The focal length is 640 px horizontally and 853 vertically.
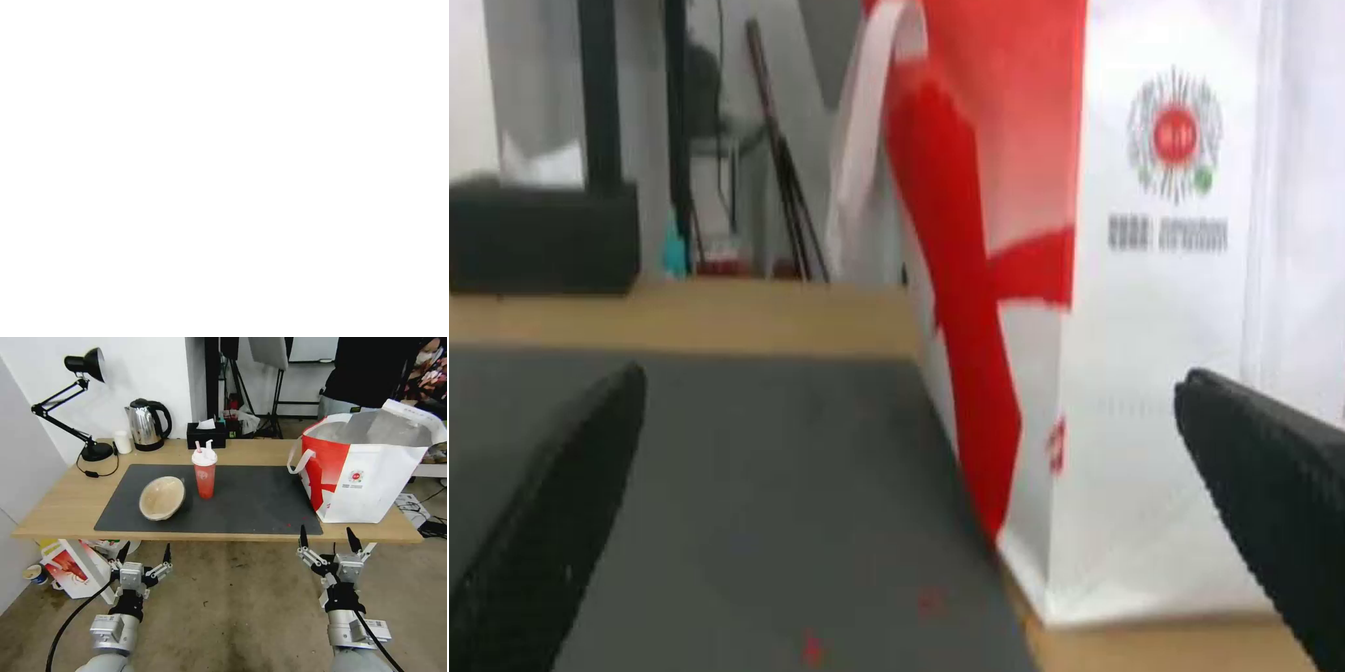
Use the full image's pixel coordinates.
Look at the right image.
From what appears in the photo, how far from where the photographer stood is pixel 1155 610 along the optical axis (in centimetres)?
34.3

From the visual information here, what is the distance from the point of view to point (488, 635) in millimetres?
68

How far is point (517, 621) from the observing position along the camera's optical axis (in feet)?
0.243

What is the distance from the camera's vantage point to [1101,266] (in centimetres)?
31.4

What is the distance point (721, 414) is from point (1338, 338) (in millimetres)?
414

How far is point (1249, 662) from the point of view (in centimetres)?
33.2

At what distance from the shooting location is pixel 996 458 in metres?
0.359

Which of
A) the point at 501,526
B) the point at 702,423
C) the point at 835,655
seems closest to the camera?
the point at 501,526

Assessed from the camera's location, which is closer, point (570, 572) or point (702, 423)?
point (570, 572)

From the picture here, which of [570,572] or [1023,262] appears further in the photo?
[1023,262]

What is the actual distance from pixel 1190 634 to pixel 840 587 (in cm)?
19.2

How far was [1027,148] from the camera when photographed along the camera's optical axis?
0.320 metres

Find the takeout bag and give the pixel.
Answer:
(1196, 245)

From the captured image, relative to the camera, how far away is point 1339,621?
0.286 feet

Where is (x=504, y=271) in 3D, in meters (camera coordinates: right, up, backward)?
(-0.466, 0.059, -0.724)

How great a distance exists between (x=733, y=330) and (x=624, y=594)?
39.0 cm

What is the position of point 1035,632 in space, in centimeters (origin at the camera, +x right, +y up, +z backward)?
(7.3, -11.9, -33.6)

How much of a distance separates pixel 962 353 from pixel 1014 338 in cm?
3.9
